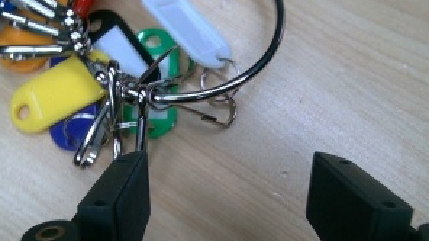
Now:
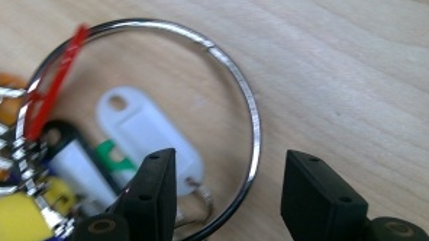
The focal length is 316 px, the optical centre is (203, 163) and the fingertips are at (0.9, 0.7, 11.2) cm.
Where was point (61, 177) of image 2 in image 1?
[102, 56]
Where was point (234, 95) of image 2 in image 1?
out of view
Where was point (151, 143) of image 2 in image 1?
[185, 29]
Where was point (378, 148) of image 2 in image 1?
[390, 45]
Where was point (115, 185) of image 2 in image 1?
[151, 63]
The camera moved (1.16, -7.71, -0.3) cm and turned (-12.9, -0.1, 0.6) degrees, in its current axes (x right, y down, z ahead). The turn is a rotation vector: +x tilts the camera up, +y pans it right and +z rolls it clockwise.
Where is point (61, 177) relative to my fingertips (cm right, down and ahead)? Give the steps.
Match in image 1: (102, 56)
Lens distortion: small
With the camera's turn undone = (102, 56) rotated by (12.9, 0.1, -0.6) degrees = (90, -30)
Parallax in y = -30 - 177 = -207 px
Pixels from centre = -30 - 163 = -193 px
Depth = (focal length * move down - pixels from centre * move ahead) / parallax = (316 * (-7.71) - (-193) * (-0.3)) / (-207) = (-2436.36 - 57.9) / (-207) = -2494.26 / (-207) = 12.0 cm
Right of the camera = (x - centre x) * depth / focal length = (61 - 203) * 12.0 / 316 = -5.4 cm
Down from the camera = (y - centre y) * depth / focal length = (177 - 163) * 12.0 / 316 = 0.5 cm
From the fingertips = (right, down, depth) - fingertips = (-5.4, 0.5, 12.0) - (0.9, 0.7, 11.2) = (-6.3, -0.2, 0.8) cm
Is that point where the fingertips would close? no
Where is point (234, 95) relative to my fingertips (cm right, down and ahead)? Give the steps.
Match in image 1: out of view, so can't triangulate
Depth by eye ~ 12.3 cm
Right of the camera = (x - centre x) * depth / focal length = (234 - 203) * 12.3 / 316 = 1.2 cm
Down from the camera = (y - centre y) * depth / focal length = (95 - 163) * 12.3 / 316 = -2.6 cm
From the fingertips = (right, down, depth) - fingertips = (1.2, -2.6, 12.3) - (0.9, 0.7, 11.2) = (0.3, -3.3, 1.1) cm
Is that point where the fingertips would close? no
